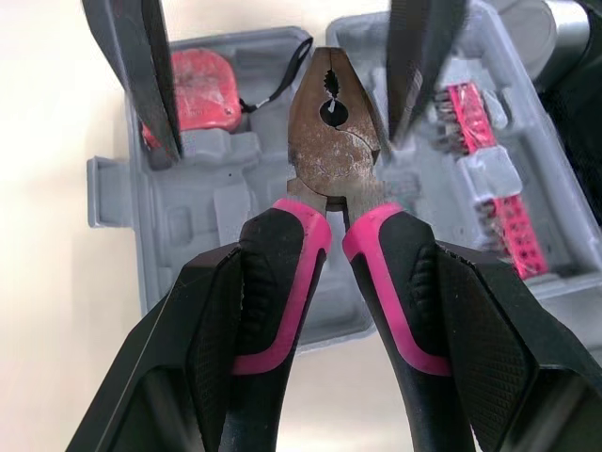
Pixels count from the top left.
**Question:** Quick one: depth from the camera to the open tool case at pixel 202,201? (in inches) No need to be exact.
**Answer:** That's 8 inches.

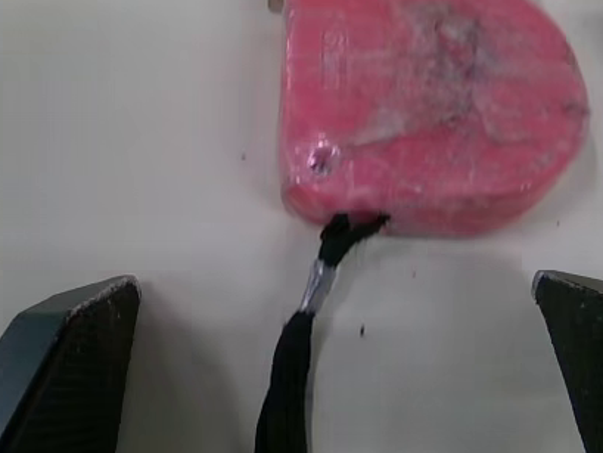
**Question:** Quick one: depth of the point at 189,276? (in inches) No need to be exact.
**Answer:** That's 4 inches.

